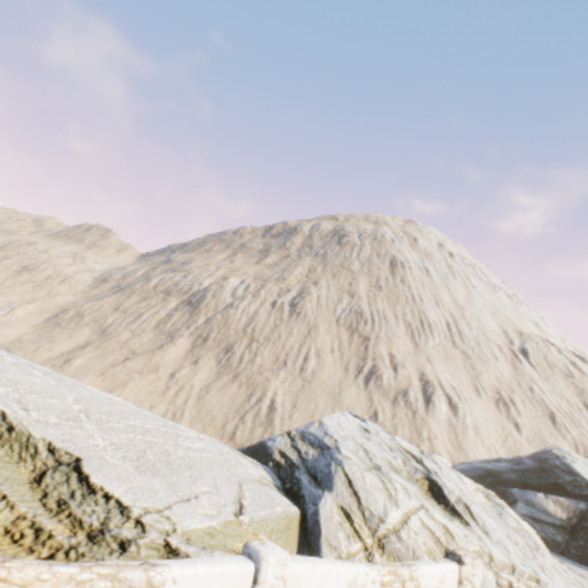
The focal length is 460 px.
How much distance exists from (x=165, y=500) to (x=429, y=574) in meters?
6.43

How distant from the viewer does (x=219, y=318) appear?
56545mm

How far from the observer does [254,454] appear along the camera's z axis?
54.6 ft

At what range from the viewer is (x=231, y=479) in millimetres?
12798

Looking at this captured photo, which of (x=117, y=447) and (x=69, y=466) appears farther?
(x=117, y=447)

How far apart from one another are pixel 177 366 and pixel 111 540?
39.9 meters

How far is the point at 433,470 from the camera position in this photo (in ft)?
57.1

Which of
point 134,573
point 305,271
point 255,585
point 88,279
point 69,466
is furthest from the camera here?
point 88,279

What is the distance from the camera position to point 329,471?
44.1 ft

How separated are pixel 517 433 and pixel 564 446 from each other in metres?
4.39

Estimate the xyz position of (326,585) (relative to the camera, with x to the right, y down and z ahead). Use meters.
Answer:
(0.62, 5.71, 9.15)

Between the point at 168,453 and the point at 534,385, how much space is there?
52.6 metres

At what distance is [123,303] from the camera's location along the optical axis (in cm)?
6225

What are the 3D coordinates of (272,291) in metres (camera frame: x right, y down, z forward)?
(-3.11, -0.33, 63.58)

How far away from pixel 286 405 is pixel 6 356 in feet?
107

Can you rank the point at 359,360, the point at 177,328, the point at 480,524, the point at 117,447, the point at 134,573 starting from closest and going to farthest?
the point at 134,573
the point at 117,447
the point at 480,524
the point at 359,360
the point at 177,328

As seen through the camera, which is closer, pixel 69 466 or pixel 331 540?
pixel 69 466

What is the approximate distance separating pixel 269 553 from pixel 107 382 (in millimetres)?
38952

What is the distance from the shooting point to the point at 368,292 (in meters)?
64.9

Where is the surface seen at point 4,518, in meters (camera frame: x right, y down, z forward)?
(-5.73, 4.45, 8.90)

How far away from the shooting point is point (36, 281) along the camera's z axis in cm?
7091

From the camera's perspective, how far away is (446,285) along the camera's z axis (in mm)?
73212

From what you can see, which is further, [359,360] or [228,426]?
[359,360]
